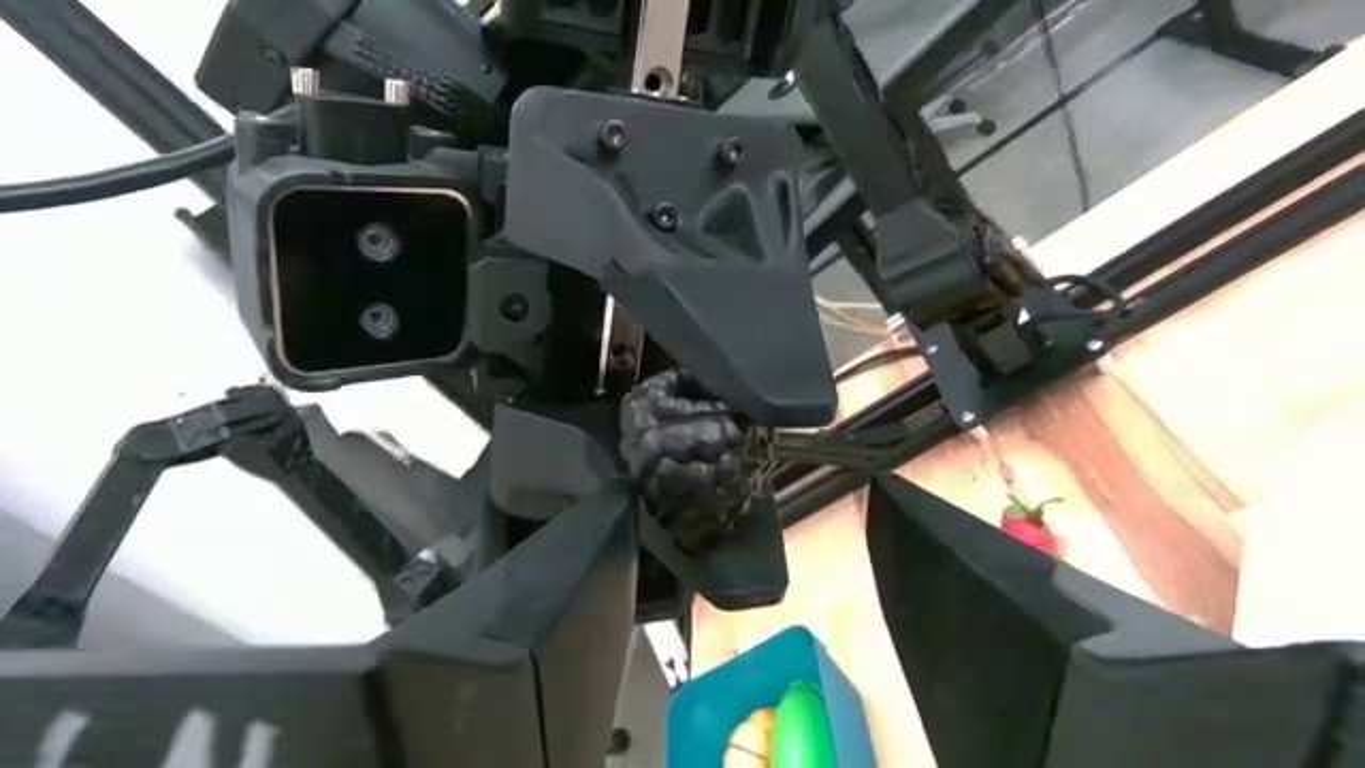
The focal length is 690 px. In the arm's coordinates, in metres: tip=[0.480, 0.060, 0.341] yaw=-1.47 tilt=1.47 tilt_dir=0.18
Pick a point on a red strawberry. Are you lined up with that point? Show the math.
Red strawberry: at (1020, 515)
Spot straight below the gripper: (763, 500)
Offset right in the image ≈ 0.020 m
Offset up in the image ≈ 0.288 m (measured in the arm's xy plane; from this camera angle, the point appears below the landing spot)
Image right, in the arm's axes = (cos(yaw), sin(yaw)) = (cos(-1.47), sin(-1.47)) = (0.101, -0.995)
Image up, in the arm's axes = (-sin(yaw), cos(yaw)) = (0.995, 0.101)
Move = offset right × image right + offset up × image up = 0.020 × (0.101, -0.995) + 0.288 × (0.995, 0.101) = (0.289, 0.009) m
Target = tip + move = (0.480, 0.060) + (0.289, 0.009) = (0.769, 0.069) m
Distance to move = √(0.289² + 0.009²) = 0.289 m
Lined up (within 0.02 m)? 0.289 ≥ 0.02, so no
